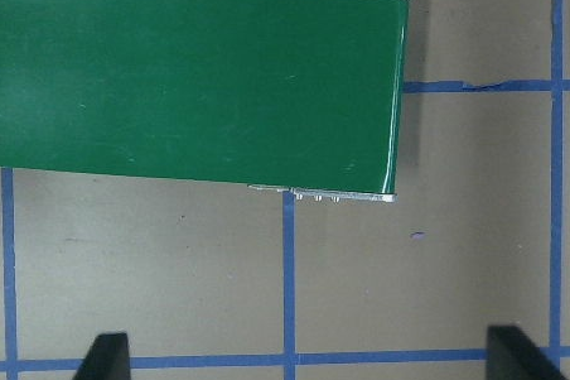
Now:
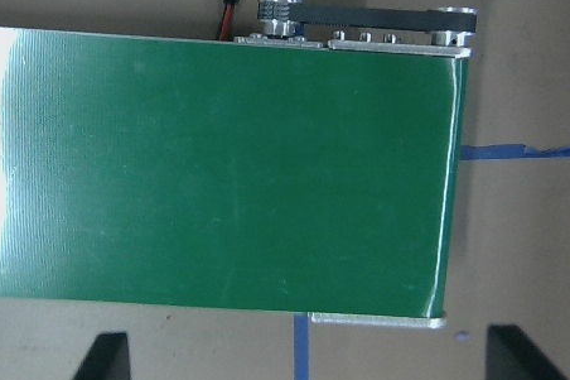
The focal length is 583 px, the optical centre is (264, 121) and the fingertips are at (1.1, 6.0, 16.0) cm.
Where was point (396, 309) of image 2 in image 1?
[358, 186]
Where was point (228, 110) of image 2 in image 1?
[230, 32]
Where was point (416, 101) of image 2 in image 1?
[371, 29]
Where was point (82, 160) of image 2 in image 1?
[116, 65]
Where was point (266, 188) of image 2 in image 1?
[257, 90]
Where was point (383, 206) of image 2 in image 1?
[346, 106]
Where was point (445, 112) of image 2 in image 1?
[392, 38]
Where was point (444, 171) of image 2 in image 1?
[392, 81]
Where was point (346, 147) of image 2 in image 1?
[318, 61]
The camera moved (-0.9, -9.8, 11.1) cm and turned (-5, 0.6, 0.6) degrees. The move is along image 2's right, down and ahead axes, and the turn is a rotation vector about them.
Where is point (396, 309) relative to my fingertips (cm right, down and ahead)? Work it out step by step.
Same point in image 1: (358, 186)
Lens distortion: small
Without the rotation = (358, 186) rotated by (5, -0.6, -0.6) degrees = (352, 134)
Disparity in y = 134 - 309 = -175 px
Pixels from centre = 134 - 121 = 13 px
Depth = (focal length * move down - pixels from centre * move ahead) / disparity = (583 * (-9.8) - 13 * 11.1) / (-175) = (-5713.4 - 144.3) / (-175) = -5857.7 / (-175) = 33.5 cm
Right of the camera = (x - centre x) * depth / focal length = (396 - 264) * 33.5 / 583 = 7.6 cm
Down from the camera = (y - centre y) * depth / focal length = (309 - 121) * 33.5 / 583 = 10.8 cm
Offset = (right, down, depth) - fingertips = (7.6, 10.8, 33.5) - (1.1, 6.0, 16.0) = (6.5, 4.8, 17.5) cm
Would the fingertips close on that exact spot? no
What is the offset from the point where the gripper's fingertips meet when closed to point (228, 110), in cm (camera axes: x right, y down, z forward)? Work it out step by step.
Same point in image 1: (230, 32)
Lens distortion: small
Without the rotation = (230, 32) rotated by (5, -0.6, -0.6) degrees = (222, -21)
Disparity in y = -21 - 110 = -131 px
Pixels from centre = -21 - 121 = -142 px
Depth = (focal length * move down - pixels from centre * move ahead) / disparity = (583 * (-9.8) - (-142) * 11.1) / (-131) = (-5713.4 - (-1576.2)) / (-131) = -4137.2 / (-131) = 31.6 cm
Right of the camera = (x - centre x) * depth / focal length = (228 - 264) * 31.6 / 583 = -2.0 cm
Down from the camera = (y - centre y) * depth / focal length = (110 - 121) * 31.6 / 583 = -0.6 cm
Offset = (right, down, depth) - fingertips = (-2.0, -0.6, 31.6) - (1.1, 6.0, 16.0) = (-3.1, -6.6, 15.6) cm
Would the fingertips close on that exact spot? no
